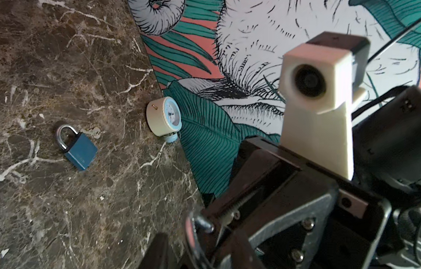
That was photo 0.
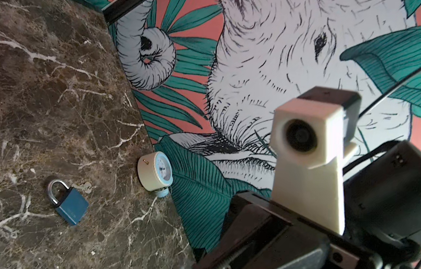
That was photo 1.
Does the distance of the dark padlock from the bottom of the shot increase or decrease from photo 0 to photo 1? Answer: Decrease.
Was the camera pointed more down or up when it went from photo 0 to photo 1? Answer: Up.
